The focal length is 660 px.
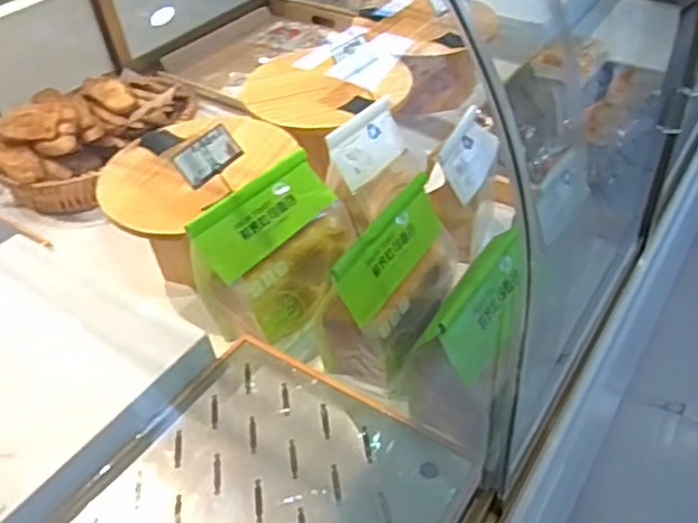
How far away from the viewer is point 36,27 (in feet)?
6.465

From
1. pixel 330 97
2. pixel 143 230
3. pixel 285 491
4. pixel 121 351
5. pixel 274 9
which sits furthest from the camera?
pixel 274 9

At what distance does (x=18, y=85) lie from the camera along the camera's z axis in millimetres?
2070

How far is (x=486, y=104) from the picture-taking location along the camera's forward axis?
1206 millimetres

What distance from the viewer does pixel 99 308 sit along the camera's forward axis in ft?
2.901

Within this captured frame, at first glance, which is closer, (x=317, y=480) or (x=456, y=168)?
(x=317, y=480)

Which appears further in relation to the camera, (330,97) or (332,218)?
(330,97)

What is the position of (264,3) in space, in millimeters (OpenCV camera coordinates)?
(-208, -646, 1684)

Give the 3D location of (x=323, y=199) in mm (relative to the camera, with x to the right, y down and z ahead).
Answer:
(-32, -86, 918)

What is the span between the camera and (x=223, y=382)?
814mm

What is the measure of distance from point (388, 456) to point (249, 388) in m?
0.187

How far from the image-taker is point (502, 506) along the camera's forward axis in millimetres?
675

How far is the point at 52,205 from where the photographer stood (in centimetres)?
115.3

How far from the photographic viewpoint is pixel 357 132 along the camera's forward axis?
3.090 ft

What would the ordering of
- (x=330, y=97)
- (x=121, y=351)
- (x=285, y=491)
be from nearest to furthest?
(x=285, y=491) → (x=121, y=351) → (x=330, y=97)

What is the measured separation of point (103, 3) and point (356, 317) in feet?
3.164

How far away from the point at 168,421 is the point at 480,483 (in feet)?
1.161

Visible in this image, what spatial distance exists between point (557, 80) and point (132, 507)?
3.050ft

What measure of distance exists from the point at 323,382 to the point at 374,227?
19.5 cm

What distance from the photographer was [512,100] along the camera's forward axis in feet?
4.139

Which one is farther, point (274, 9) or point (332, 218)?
point (274, 9)

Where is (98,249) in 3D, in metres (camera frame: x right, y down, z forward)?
(-0.399, -0.019, 1.112)

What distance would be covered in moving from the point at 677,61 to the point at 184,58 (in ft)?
3.573
